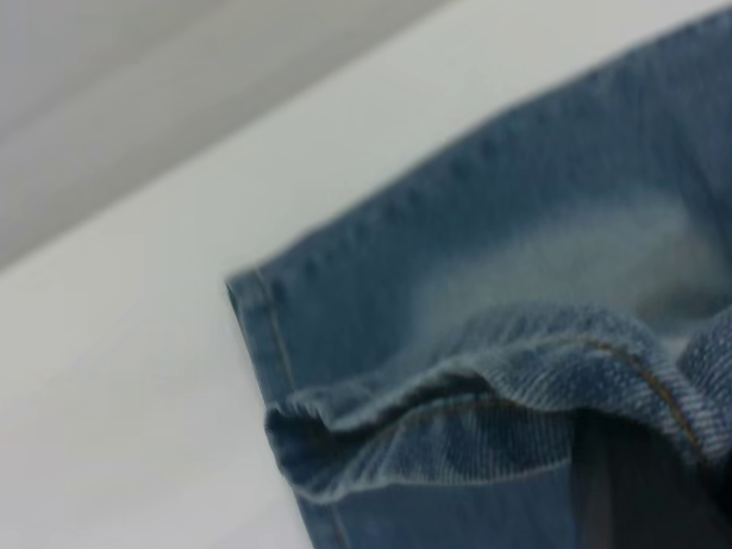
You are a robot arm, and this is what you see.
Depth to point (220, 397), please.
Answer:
Approximately 39.3 cm.
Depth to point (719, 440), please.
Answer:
Approximately 10.2 cm.
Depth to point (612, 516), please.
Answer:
Approximately 8.7 cm.
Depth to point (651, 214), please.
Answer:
Approximately 39.0 cm.
